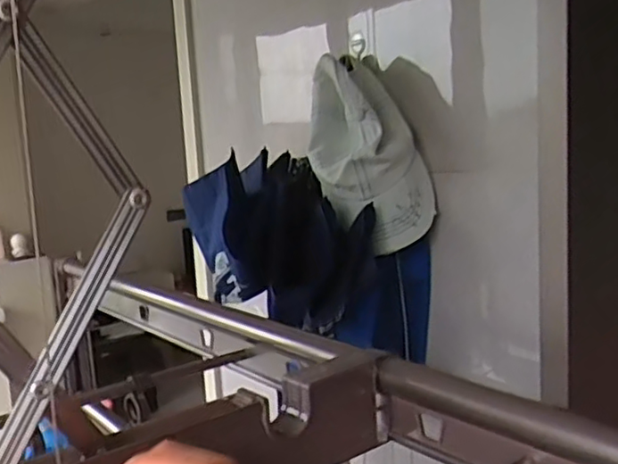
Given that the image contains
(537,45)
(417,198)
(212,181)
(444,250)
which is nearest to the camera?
(537,45)

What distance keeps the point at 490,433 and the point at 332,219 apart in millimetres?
488

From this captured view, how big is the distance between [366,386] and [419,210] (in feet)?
1.689

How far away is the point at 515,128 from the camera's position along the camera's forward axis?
85.1 cm

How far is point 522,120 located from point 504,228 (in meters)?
0.199

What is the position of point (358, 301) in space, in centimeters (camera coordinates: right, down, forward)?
(7.1, 9.8, 91.3)

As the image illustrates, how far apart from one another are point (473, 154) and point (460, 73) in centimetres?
13.0

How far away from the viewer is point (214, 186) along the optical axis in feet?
3.477

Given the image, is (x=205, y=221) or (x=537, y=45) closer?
(x=537, y=45)

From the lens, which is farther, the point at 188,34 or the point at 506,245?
the point at 188,34

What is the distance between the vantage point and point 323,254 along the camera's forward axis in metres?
0.860

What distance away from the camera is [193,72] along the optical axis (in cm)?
145.7

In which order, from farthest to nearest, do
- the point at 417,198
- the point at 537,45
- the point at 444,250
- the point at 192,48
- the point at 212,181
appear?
1. the point at 192,48
2. the point at 444,250
3. the point at 212,181
4. the point at 417,198
5. the point at 537,45

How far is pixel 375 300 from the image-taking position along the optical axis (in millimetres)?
944

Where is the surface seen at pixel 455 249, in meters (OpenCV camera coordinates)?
(0.261, 0.031, 1.151)

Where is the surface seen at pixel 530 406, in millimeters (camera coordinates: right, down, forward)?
(138, 109, 402)

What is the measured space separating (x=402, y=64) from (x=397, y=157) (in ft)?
0.768

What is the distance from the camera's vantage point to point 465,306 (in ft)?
3.928

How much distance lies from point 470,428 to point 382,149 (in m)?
0.504

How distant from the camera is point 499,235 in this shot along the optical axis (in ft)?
3.275

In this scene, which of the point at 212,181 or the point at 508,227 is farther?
the point at 212,181

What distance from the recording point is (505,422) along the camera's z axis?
414mm

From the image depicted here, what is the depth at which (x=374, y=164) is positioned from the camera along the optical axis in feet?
2.884
